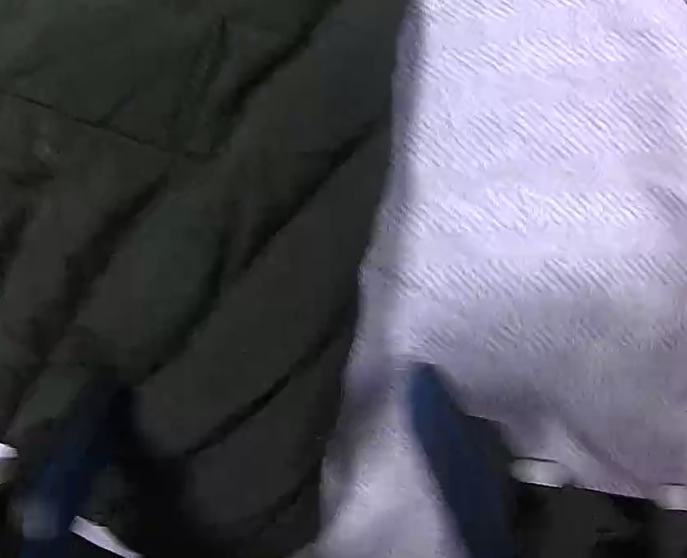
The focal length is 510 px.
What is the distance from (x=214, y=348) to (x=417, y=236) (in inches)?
1.96

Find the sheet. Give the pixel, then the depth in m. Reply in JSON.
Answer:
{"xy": [635, 134], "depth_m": 0.093}

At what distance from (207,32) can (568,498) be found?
0.363 ft

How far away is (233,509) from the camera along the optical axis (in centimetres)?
11.2

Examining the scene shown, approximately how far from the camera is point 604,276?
99mm

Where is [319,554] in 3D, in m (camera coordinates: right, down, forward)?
(-0.004, 0.077, 0.127)

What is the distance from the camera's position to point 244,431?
0.349ft

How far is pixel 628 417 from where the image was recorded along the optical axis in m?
0.100

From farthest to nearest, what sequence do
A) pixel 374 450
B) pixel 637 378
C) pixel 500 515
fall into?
pixel 374 450, pixel 637 378, pixel 500 515

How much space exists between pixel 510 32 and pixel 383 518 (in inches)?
4.69

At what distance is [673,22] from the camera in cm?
8.5

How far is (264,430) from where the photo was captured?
0.106 meters

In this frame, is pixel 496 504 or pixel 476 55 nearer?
pixel 496 504

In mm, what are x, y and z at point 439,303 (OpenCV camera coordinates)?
(21, 6, 111)

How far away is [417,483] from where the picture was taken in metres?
0.117

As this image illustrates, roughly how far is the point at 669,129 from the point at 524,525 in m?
0.083

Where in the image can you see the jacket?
(99, 77)

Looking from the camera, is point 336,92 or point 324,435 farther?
point 324,435

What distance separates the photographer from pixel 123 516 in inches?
4.63
